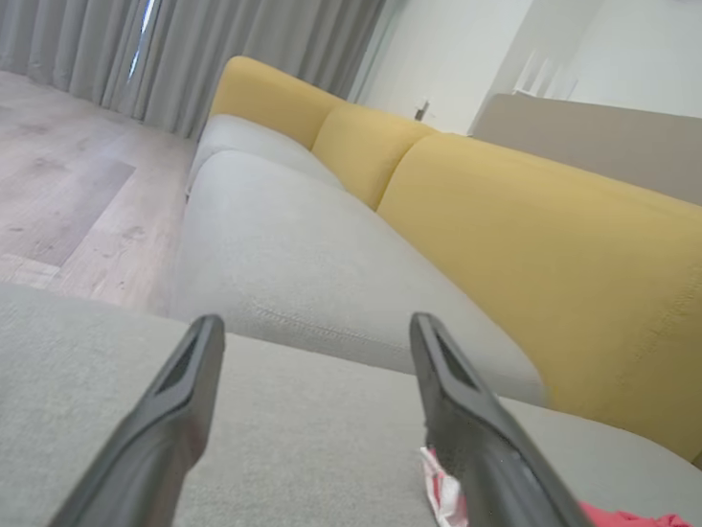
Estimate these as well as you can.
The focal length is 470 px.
Which of these two is further from the camera: point (x=267, y=57), point (x=618, y=90)?
Answer: point (x=267, y=57)
Along the viewing direction, how far away is point (x=57, y=64) (m)? Number only.
Answer: 3.0
Depth comparison between point (x=412, y=486) and point (x=248, y=116): which is farther?
Answer: point (x=248, y=116)
